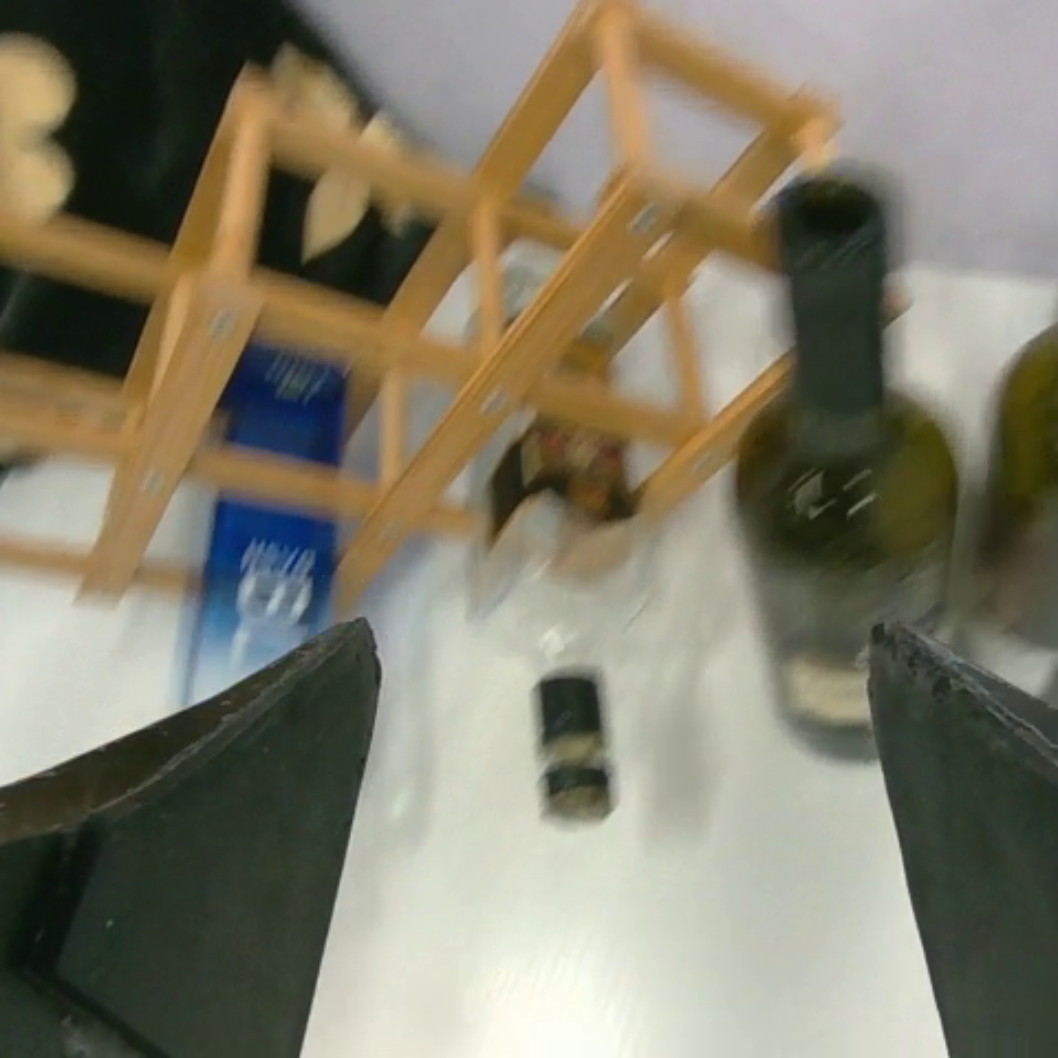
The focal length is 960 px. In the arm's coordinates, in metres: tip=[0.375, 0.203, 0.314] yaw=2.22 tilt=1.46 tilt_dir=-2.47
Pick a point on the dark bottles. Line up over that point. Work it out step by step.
Dark bottles: pixel (843, 554)
Where the gripper would land: (771, 952)
Gap right in the image ≈ 0.042 m
Gap up in the image ≈ 0.075 m
Image right, in the arm's axes = (cos(yaw), sin(yaw)) = (cos(2.22), sin(2.22)) = (-0.605, 0.797)
Image up, in the arm's axes = (-sin(yaw), cos(yaw)) = (-0.797, -0.605)
Move = gap right * image right + gap up * image up = 0.042 * (-0.605, 0.797) + 0.075 * (-0.797, -0.605) = (-0.085, -0.012) m
New position = tip + move = (0.375, 0.203) + (-0.085, -0.012) = (0.290, 0.191) m
Length of the move = sqrt((-0.085)^2 + (-0.012)^2) = 0.086 m
Lined up already (within 0.02 m)? 0.086 >= 0.02, so no
